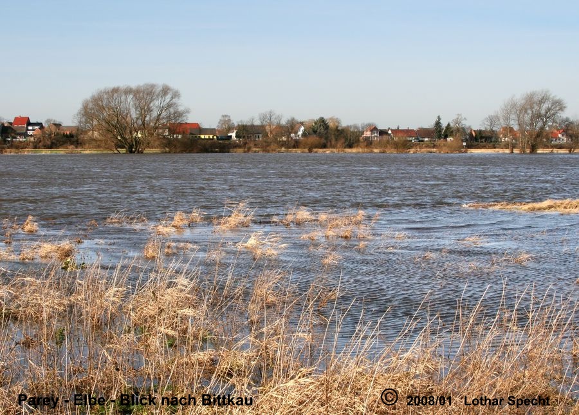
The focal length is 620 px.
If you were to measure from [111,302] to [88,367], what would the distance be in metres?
2.65

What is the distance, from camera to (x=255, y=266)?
14781mm

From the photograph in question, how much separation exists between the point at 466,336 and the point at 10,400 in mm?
4881

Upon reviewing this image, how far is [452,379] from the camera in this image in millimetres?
6758

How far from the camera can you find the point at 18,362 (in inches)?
290

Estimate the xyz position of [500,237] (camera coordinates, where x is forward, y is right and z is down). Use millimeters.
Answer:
(19797, 6760, 960)

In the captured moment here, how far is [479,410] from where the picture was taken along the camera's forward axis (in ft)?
19.1

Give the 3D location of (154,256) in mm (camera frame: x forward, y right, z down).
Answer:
(15453, -3391, 1233)

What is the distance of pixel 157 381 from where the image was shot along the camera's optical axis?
7191 mm

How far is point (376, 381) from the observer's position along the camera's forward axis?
6.24 metres

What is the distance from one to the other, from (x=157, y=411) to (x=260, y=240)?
1203 centimetres

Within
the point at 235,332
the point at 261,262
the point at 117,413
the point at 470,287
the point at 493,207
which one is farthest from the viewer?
the point at 493,207

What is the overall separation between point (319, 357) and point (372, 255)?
889 centimetres

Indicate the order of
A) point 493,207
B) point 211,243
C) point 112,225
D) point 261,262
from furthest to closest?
1. point 493,207
2. point 112,225
3. point 211,243
4. point 261,262

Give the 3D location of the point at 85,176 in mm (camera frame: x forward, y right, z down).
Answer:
(51844, -17108, -2567)

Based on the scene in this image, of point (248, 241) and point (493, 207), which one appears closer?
point (248, 241)

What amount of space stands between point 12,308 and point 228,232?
38.4ft

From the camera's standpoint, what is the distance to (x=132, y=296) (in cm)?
1009

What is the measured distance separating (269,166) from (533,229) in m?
51.7

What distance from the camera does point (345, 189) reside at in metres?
40.3

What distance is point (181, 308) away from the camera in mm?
9430

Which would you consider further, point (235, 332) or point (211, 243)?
point (211, 243)
